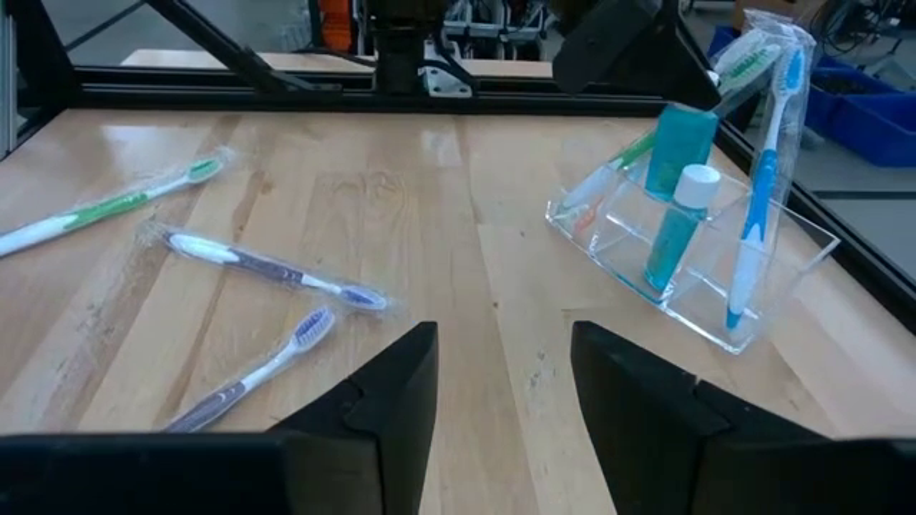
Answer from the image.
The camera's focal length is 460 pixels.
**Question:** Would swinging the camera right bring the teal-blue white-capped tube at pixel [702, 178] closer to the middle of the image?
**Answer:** Yes

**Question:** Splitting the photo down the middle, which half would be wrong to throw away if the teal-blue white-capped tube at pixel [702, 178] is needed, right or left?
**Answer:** Right

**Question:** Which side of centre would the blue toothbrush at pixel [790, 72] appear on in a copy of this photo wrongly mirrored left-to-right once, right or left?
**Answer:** Left

